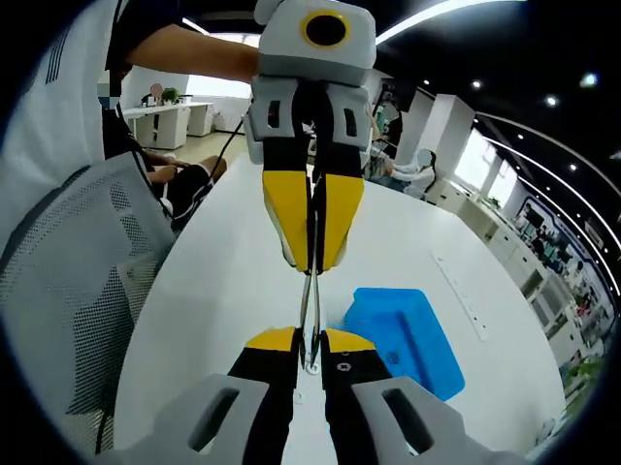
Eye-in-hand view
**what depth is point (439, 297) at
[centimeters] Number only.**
35.0

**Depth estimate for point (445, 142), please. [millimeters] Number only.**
3203

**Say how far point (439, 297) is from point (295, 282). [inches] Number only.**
11.7

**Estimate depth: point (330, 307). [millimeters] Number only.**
270

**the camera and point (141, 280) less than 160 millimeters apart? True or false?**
false

